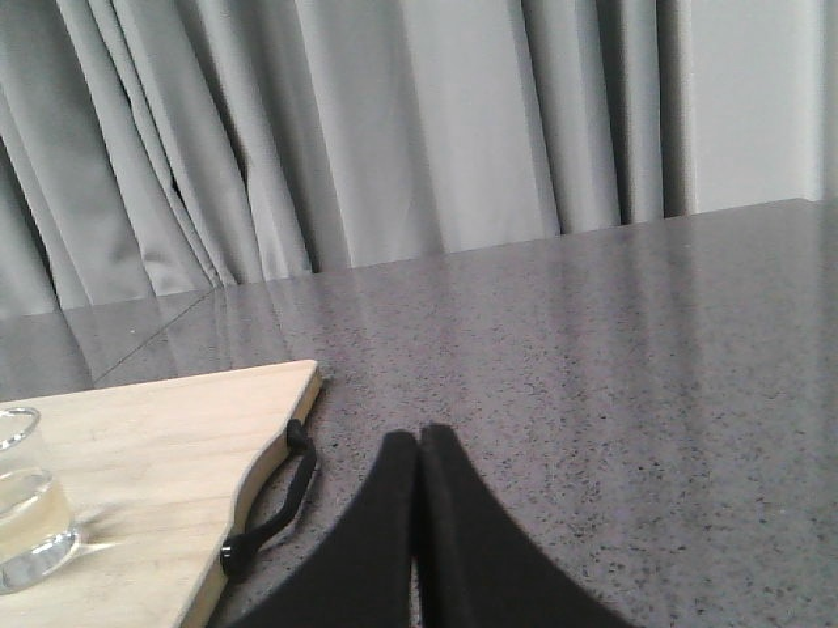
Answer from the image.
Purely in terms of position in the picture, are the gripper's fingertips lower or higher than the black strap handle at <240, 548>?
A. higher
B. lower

A

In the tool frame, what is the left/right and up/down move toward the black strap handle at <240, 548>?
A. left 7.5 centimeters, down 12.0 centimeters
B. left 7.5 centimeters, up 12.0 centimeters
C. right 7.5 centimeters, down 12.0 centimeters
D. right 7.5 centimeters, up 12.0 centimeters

A

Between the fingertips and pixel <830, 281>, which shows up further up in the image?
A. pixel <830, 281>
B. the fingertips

A

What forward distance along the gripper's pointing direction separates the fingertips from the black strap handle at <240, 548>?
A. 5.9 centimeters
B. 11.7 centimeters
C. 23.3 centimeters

B

